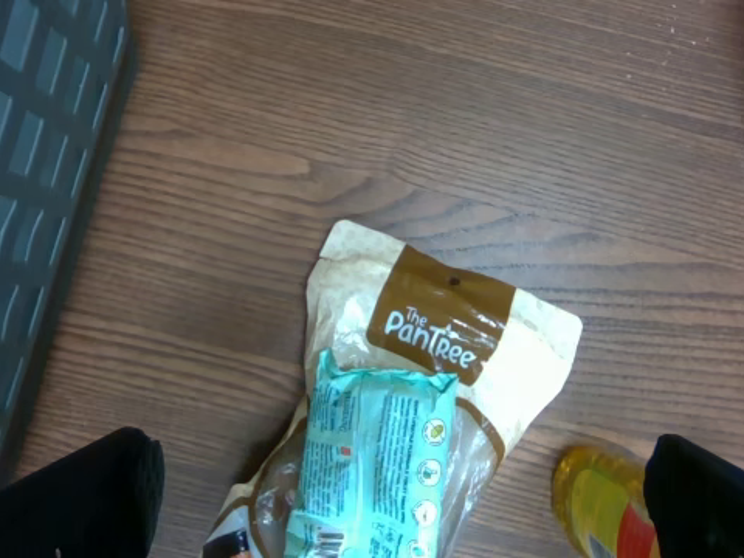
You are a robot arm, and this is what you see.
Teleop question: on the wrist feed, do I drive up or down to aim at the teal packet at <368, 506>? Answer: down
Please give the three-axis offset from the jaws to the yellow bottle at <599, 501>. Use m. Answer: right: 0.103 m, down: 0.140 m, forward: 0.108 m
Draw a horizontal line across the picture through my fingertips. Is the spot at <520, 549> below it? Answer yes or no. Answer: yes
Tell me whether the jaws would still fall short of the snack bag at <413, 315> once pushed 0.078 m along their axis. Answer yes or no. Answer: yes
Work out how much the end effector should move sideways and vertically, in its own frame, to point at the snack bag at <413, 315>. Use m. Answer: right: 0.010 m, down: 0.064 m
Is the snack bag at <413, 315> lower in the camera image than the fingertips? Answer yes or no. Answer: no
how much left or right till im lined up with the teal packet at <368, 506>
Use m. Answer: left: 0.013 m
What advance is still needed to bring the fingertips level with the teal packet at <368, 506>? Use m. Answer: 0.101 m
